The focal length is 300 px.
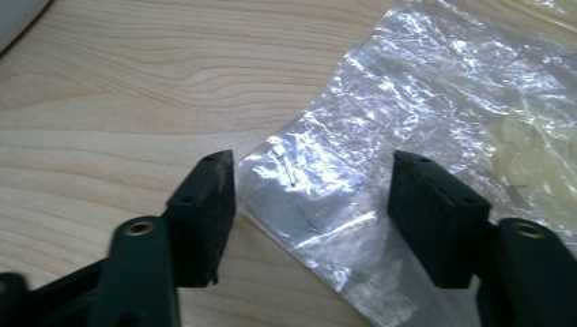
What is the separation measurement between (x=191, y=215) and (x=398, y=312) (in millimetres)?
70

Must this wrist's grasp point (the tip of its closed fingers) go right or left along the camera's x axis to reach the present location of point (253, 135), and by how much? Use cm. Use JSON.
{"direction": "left", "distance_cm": 2.3}

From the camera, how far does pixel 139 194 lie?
119 mm

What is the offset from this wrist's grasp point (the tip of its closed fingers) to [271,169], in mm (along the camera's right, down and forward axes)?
(-15, -4, 5)

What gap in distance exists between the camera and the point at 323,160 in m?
0.114

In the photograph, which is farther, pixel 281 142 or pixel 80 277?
pixel 281 142

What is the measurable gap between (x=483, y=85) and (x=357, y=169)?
0.068 meters

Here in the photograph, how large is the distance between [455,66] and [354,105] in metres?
0.050

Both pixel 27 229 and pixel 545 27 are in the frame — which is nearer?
pixel 27 229

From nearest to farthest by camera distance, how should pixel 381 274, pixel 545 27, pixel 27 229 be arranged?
pixel 381 274
pixel 27 229
pixel 545 27

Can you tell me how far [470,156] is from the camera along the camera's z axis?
10.8cm

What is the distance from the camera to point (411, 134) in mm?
115

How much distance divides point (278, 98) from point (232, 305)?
0.284ft

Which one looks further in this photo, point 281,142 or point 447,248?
point 281,142

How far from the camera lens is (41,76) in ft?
0.504

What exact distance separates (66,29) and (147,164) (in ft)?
0.373

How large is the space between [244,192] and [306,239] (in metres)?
0.030

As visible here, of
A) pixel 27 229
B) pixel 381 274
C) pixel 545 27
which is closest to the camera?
pixel 381 274

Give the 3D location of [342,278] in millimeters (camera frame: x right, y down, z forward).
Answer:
(18, 38, 97)

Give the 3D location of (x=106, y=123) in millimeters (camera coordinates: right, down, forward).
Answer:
(-84, -19, 136)

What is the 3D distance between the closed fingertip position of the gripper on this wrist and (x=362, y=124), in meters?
0.032

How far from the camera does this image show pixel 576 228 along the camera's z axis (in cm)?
9.6

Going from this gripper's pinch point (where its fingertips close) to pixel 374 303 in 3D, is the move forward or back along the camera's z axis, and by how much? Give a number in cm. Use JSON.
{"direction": "back", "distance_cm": 1.9}

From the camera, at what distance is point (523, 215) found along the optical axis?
0.099 metres

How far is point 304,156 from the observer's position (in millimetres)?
117

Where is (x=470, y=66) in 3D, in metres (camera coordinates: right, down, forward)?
(0.081, -0.043, 0.130)

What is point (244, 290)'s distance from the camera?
0.099m
